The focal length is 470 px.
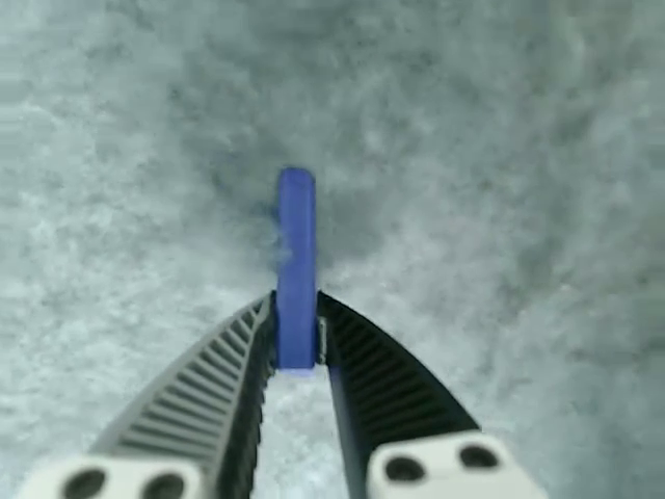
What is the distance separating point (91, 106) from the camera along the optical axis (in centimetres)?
10.0

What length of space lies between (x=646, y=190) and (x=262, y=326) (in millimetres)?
104

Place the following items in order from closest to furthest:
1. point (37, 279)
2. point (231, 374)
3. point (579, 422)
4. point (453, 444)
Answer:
1. point (453, 444)
2. point (231, 374)
3. point (37, 279)
4. point (579, 422)

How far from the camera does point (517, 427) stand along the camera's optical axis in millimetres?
164

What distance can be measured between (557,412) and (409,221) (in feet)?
0.312

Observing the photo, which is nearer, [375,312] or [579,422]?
[375,312]

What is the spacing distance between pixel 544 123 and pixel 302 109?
5.7 centimetres

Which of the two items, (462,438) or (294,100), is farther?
(294,100)

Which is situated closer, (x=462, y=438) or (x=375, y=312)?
(x=462, y=438)

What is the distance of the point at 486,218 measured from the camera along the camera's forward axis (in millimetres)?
121

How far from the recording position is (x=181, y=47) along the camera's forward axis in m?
0.096

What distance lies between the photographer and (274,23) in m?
0.095

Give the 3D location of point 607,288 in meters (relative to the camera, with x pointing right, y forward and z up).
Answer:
(0.080, 0.136, -0.010)

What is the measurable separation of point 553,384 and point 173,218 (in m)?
0.129

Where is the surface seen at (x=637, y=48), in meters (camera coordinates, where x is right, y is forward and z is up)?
(0.067, 0.103, 0.045)

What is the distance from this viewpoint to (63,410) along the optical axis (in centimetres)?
14.1

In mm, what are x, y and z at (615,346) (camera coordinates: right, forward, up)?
(90, 149, -30)

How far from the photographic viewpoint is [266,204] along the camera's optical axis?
0.114 metres

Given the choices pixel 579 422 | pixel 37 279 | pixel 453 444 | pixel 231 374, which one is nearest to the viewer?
pixel 453 444

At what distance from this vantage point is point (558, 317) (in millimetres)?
140

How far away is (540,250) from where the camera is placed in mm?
127

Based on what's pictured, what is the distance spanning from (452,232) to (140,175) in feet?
0.255
